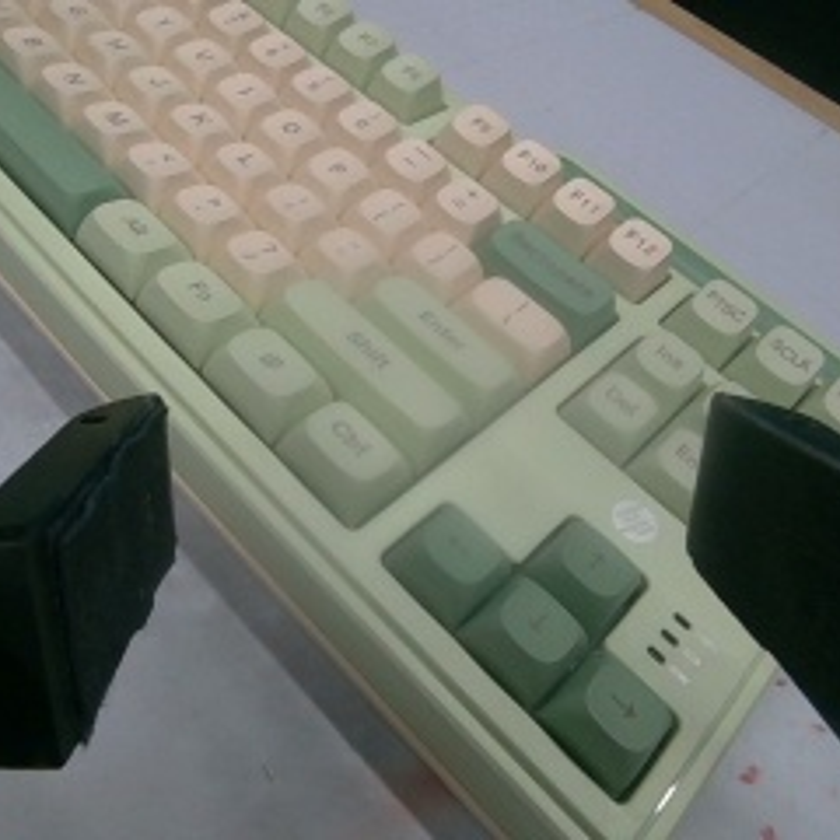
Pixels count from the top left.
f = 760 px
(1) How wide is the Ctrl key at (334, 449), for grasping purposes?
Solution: Close to 0.8 inches.
